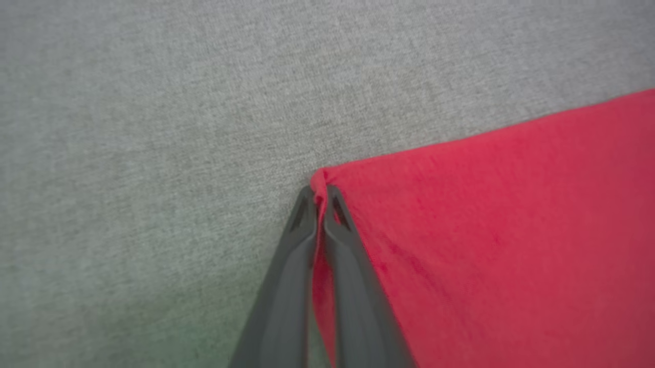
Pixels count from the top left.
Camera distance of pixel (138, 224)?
About 9.0 cm.
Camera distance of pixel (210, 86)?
About 9.9 cm.
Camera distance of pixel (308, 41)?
About 10.4 cm.
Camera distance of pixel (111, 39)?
About 10.2 cm.
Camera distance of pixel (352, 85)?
About 10.1 cm.
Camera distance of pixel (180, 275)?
About 8.7 cm.
